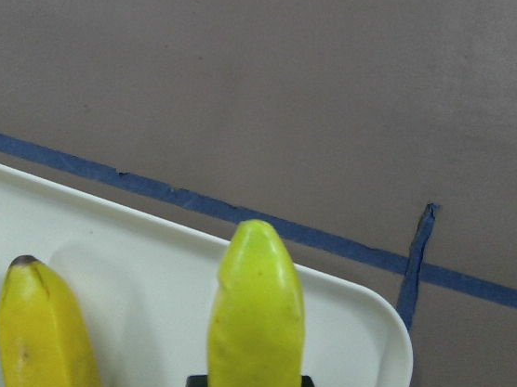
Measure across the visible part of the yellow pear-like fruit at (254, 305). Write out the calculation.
Real size ≈ 2.8 cm
Edge pixels: (213, 305), (302, 305)
Size in the image = 302 - 213 = 89 px
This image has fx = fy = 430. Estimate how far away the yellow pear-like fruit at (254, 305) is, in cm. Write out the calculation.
Distance = focal length * real size / size in the image = 430 * 2.8 / 89 = 13.5 cm
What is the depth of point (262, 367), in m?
0.128
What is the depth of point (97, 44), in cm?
25.7
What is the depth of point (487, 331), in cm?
22.1
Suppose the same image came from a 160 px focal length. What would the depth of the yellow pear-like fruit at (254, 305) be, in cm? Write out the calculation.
Distance = focal length * real size / size in the image = 160 * 2.8 / 89 = 5.0 cm
